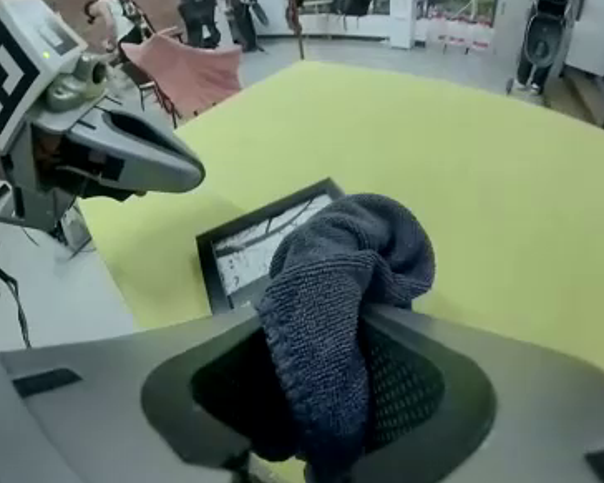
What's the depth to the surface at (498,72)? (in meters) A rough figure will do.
1.96 m, roughly.
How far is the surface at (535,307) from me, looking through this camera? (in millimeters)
The camera is 171 mm from the surface at (535,307).
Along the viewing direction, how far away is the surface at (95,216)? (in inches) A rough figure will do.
About 12 in from the camera.
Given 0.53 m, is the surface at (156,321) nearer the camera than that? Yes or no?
yes
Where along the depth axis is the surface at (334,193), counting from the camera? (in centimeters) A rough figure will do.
Maybe 26 cm.
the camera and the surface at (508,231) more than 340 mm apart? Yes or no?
no
